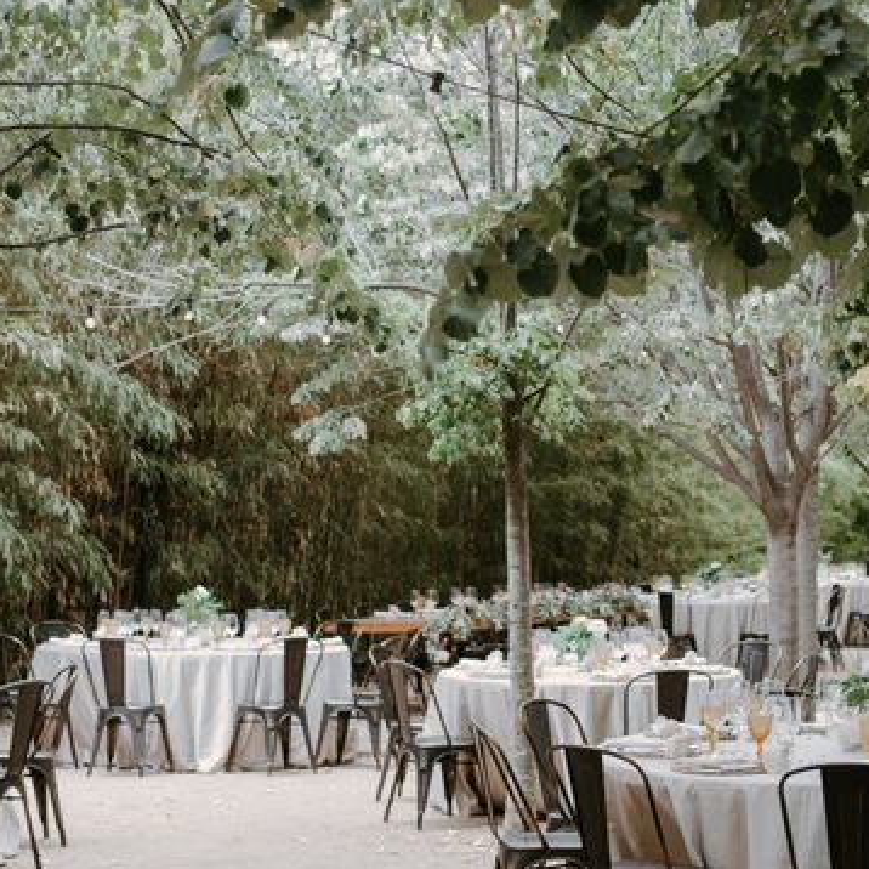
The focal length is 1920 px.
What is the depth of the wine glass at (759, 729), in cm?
650.8
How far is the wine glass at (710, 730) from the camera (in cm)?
691.4
